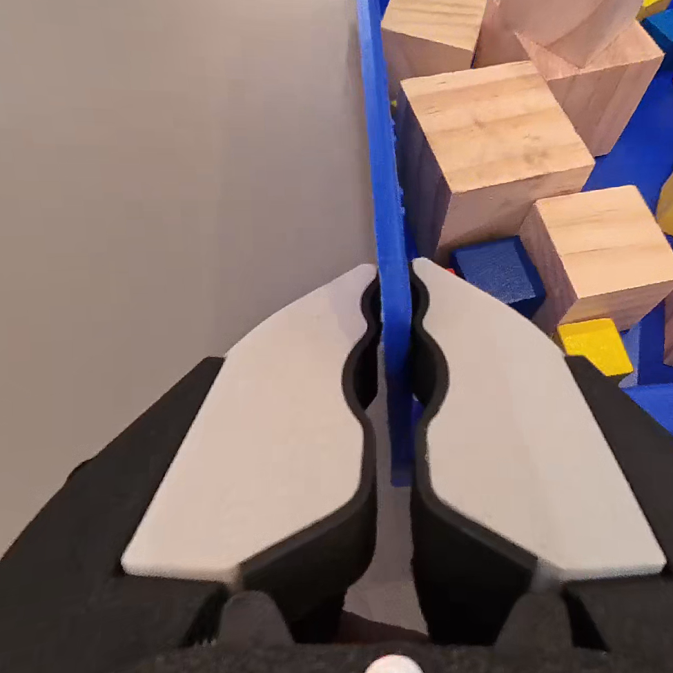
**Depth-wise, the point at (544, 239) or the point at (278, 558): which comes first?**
The point at (278, 558).

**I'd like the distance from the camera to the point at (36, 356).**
218 mm.

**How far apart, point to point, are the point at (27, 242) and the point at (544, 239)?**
202 mm.

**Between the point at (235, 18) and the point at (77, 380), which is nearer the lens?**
The point at (77, 380).

